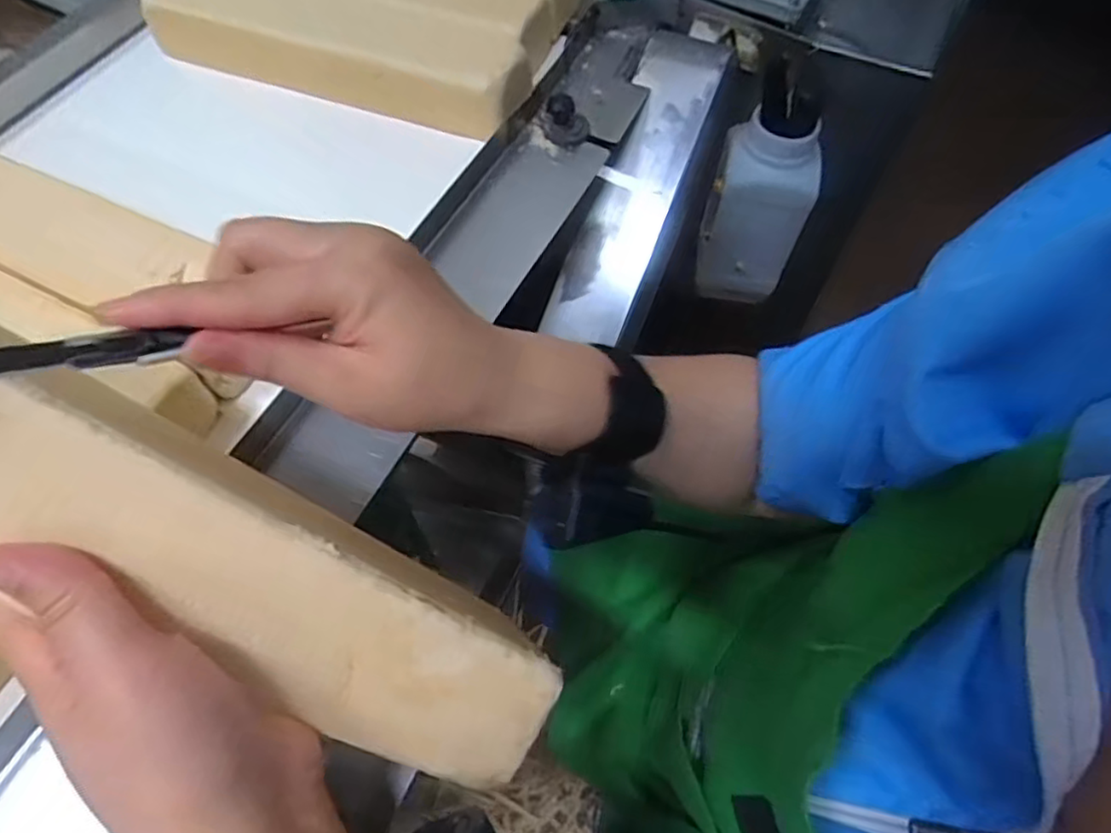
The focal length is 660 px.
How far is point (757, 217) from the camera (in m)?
0.682
